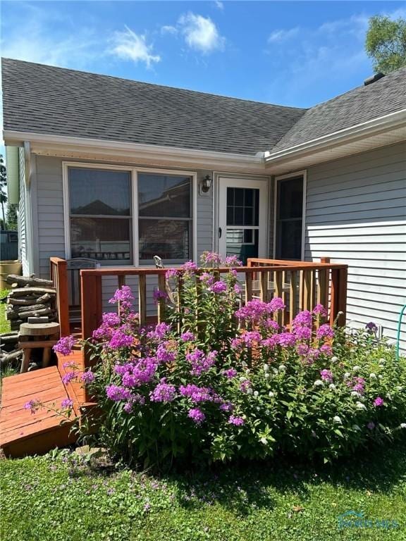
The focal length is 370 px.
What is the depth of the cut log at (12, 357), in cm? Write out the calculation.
Edges: (0, 359), (21, 355)
Real span ≈ 27.3 cm
Span in pixels = √((21 - 0)² + (359 - 355)²) = 21 px
Depth = focal length × real span / span in pixels = 370 × 27.3 / 21 = 481.0 cm
